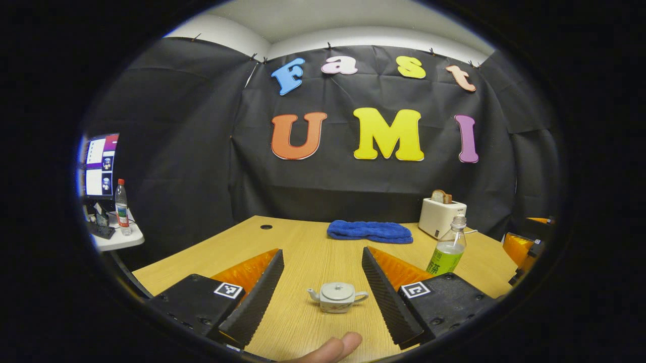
Q: How far is it from pixel (282,223) over to pixel (334,216) (millimeters)? Roughly is fine.
A: 240mm.
Q: Pixel (282,223) closer than 300mm to the lens? (Y/N)
A: N.
Q: What distance is there between pixel (213,134) and pixel (384,163) (millimeters)? Roughly is fine.
A: 904mm.
Q: How far does pixel (384,163) lie from the point of view of this shot (millimeters)? Roughly is fine.
A: 672mm.
Q: What's the depth of pixel (334,216) in this frame (millimeters)? Roughly is fine.
A: 725mm.
